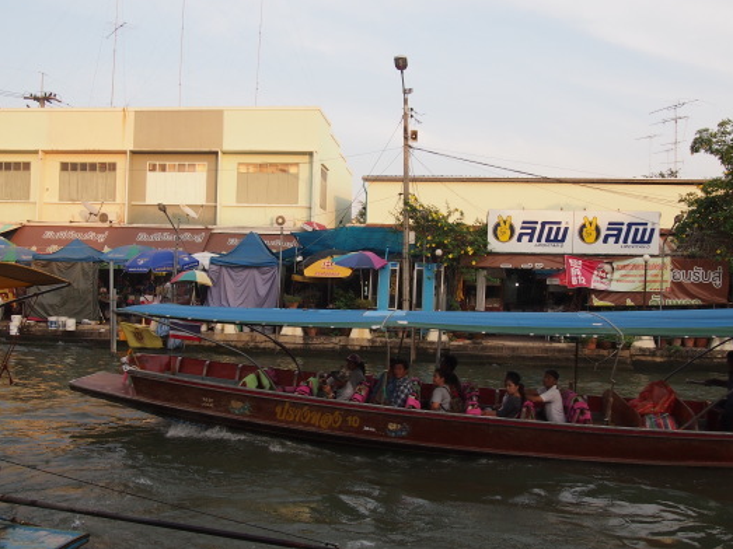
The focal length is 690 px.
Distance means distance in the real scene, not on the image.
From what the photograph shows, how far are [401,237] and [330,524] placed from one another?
14.0 m

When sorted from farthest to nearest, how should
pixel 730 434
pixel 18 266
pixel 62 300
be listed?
pixel 62 300 > pixel 730 434 > pixel 18 266

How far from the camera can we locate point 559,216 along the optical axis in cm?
2024

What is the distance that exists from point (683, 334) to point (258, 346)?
45.4ft

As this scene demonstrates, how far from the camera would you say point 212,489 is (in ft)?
26.1

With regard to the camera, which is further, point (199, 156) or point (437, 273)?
point (199, 156)

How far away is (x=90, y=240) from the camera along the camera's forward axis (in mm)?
24240

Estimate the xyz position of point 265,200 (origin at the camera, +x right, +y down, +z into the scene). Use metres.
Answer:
(-3.55, -2.59, 24.58)

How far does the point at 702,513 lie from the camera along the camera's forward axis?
7.60 metres

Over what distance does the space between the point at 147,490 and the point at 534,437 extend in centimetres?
462

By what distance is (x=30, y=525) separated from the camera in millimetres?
5882

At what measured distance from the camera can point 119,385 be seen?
34.4 feet

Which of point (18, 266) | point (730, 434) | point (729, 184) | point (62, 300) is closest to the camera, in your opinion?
point (18, 266)

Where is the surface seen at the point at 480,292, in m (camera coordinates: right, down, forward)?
(3.46, 0.53, 21.05)

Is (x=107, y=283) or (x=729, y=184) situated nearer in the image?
(x=729, y=184)

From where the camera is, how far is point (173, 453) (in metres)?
9.41

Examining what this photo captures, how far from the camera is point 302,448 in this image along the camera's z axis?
9.42 meters

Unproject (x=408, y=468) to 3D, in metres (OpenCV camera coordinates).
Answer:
(0.54, 2.49, 8.81)

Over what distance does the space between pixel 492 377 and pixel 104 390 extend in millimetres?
9442

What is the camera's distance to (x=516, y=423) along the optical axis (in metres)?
8.41

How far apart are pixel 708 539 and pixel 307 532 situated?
4.07 meters

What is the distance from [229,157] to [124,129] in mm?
3985

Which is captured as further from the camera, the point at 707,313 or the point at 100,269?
the point at 100,269
